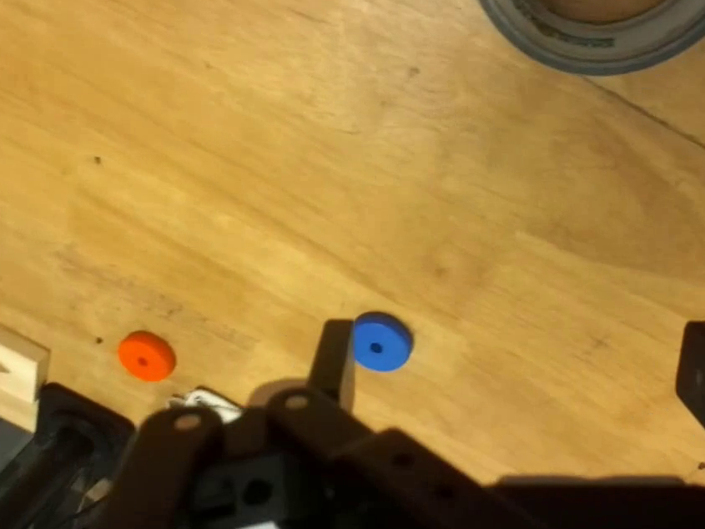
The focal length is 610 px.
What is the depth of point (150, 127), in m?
0.320
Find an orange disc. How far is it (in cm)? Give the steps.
Pixel: (147, 356)
Edges: (122, 340), (172, 373)
Span in pixels = √((172 − 122)² + (373 − 340)²) = 60 px
True span ≈ 4.0 cm
Depth = focal length × true span / span in pixels = 610 × 4.0 / 60 = 40.7 cm
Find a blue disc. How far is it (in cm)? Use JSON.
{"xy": [383, 343], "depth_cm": 35.0}
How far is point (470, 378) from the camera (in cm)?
36.0
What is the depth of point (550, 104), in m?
0.264
